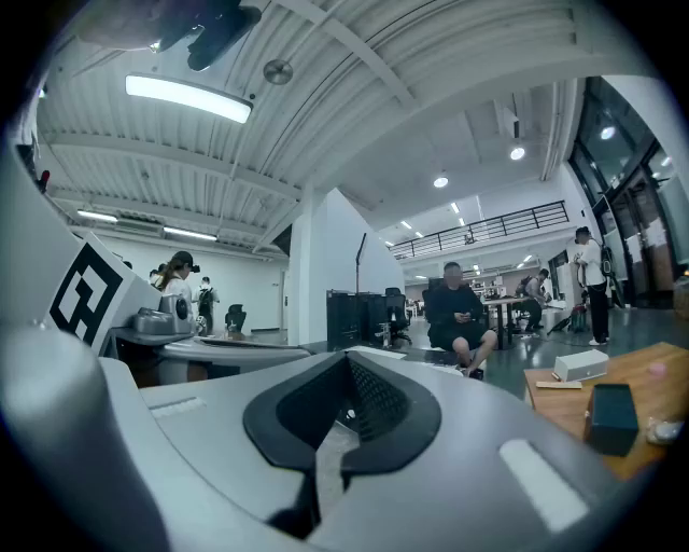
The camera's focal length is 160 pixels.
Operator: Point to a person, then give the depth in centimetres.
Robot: [460, 317], 139 centimetres
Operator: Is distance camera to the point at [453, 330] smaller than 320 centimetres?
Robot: yes
